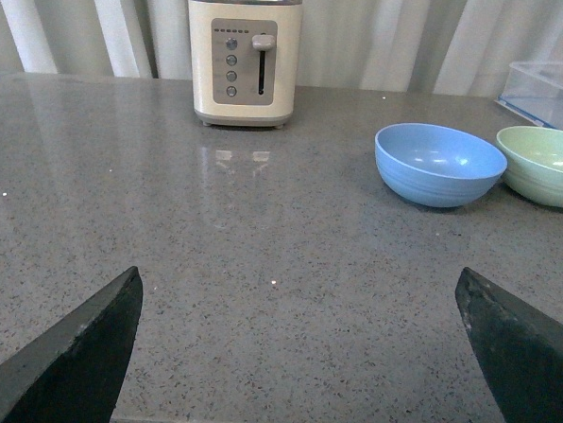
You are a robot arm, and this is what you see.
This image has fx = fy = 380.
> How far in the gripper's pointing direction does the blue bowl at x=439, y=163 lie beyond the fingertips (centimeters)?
roughly 34 centimeters
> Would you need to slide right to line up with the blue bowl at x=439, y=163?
yes
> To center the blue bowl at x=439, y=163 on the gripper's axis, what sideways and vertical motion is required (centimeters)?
right: 21 centimeters, down: 12 centimeters
